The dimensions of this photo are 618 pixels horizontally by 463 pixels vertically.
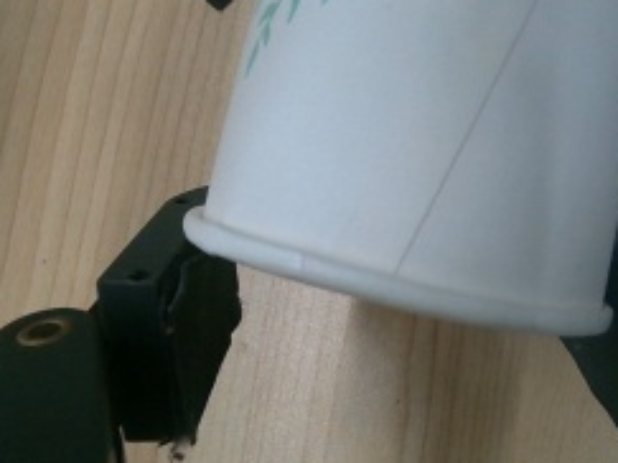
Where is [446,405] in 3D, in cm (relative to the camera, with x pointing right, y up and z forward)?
(3.3, -4.2, 13.0)

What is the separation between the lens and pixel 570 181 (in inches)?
2.42

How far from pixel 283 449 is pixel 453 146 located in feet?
0.349

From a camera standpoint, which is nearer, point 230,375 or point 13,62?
point 230,375

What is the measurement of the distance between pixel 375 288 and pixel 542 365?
8.3 centimetres

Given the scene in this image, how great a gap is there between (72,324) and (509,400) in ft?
0.317

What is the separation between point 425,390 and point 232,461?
0.178ft

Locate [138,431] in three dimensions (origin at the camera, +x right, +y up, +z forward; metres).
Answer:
(-0.024, -0.028, 0.080)

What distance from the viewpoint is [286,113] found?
2.58 inches

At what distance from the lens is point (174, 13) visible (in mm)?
175

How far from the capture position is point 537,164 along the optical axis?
0.060 metres

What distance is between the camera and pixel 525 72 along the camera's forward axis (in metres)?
0.059

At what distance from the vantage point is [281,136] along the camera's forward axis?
66 mm

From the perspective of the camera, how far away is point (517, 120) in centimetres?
5.9

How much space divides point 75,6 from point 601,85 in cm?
17.9

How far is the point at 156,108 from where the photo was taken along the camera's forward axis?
17.1 centimetres

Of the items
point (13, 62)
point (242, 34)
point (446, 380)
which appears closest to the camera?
point (446, 380)

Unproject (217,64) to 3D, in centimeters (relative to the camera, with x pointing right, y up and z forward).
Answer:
(-2.7, 4.9, 16.7)

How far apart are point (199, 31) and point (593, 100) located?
0.447ft

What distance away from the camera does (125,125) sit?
17.4cm

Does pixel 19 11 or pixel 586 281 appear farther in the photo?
pixel 19 11

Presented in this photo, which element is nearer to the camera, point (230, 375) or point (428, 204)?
point (428, 204)

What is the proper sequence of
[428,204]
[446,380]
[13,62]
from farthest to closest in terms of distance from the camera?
[13,62]
[446,380]
[428,204]
